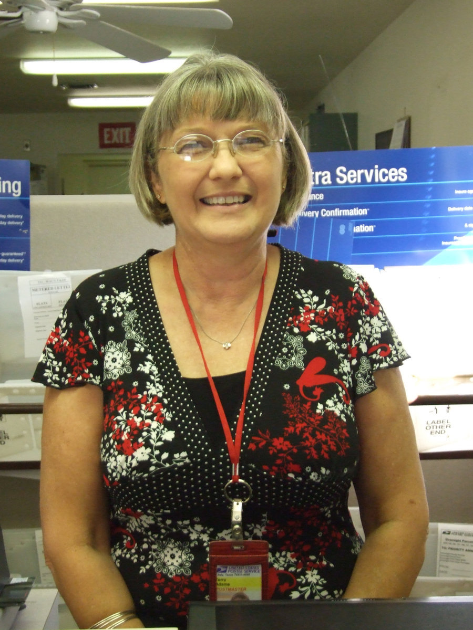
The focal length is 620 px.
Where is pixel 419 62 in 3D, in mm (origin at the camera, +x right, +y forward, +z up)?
(1364, 4594, 1886)

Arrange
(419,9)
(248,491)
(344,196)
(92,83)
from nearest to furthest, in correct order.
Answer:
(248,491) → (344,196) → (419,9) → (92,83)

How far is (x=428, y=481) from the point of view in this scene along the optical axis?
1783 mm

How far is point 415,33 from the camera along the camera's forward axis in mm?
4656

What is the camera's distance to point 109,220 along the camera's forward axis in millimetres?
1875

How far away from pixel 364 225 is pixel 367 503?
98 cm

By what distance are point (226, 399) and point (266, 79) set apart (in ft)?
1.95

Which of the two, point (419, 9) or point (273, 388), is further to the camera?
point (419, 9)

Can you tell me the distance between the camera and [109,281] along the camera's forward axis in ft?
3.65

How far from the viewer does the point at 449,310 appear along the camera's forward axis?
5.48 feet

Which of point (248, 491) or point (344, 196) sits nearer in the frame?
point (248, 491)

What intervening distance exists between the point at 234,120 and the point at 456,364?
99 centimetres

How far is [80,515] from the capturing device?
1.01 m

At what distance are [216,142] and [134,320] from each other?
0.33 m

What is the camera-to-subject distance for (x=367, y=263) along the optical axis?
1.88 metres

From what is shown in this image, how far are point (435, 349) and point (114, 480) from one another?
3.38 ft

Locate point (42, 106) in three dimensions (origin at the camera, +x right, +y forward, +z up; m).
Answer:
(-2.67, 8.47, 2.88)

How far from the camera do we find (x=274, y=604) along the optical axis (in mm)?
488

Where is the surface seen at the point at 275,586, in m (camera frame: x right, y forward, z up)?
(0.06, 0.96, -0.42)

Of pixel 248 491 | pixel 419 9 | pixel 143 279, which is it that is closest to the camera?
pixel 248 491

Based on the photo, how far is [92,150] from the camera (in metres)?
9.14

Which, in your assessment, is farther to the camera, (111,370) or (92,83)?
(92,83)

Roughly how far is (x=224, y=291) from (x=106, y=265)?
0.90m
